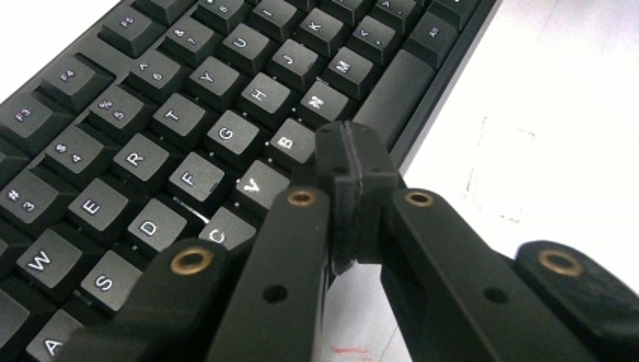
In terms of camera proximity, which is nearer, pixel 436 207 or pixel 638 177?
pixel 436 207

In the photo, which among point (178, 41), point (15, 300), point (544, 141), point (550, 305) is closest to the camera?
point (550, 305)

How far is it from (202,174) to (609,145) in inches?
6.63

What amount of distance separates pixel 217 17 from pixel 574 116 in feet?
0.520

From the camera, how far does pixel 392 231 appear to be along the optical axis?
0.074 m

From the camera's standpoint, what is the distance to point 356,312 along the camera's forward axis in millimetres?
113

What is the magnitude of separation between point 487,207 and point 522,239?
0.017 metres

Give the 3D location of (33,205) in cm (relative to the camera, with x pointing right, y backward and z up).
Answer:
(-8.6, -9.8, -0.7)

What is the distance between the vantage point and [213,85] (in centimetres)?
11.5

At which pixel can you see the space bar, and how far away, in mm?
[395, 94], 122 mm

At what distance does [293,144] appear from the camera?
111mm

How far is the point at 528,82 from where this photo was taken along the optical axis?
15.0 cm

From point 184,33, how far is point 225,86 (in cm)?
2.8

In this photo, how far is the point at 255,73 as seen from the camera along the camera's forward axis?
123mm

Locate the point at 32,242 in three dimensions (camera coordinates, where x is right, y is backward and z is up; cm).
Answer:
(-8.7, -9.8, -1.8)

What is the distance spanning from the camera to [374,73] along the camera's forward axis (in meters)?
0.126

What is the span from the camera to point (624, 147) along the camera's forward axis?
0.464 feet

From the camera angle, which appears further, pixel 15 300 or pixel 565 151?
pixel 565 151
